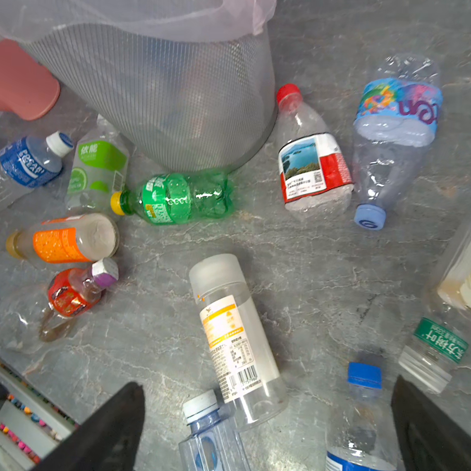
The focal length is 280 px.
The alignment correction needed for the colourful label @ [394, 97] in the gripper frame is 141mm to the right and 83mm up.
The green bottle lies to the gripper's left.
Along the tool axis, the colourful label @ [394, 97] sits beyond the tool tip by 284mm.
